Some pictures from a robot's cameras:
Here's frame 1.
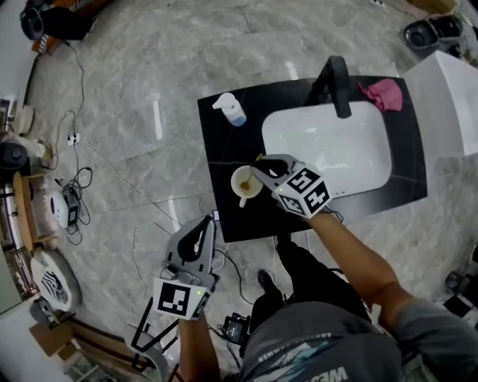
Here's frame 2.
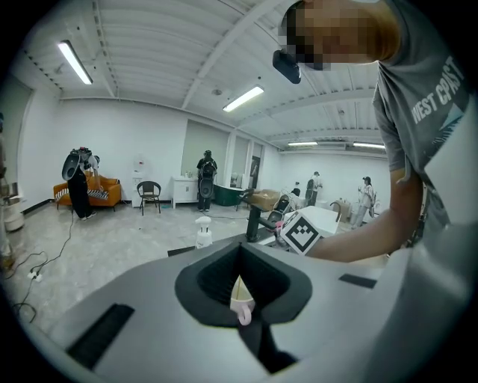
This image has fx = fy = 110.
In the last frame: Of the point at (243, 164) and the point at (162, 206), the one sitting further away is the point at (243, 164).
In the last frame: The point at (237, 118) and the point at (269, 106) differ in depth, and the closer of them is the point at (269, 106).
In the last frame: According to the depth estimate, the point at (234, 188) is 3.64 metres from the camera.
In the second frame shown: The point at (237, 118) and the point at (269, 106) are 1.26 metres apart.
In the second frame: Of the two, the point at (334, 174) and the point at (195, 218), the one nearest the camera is the point at (195, 218).
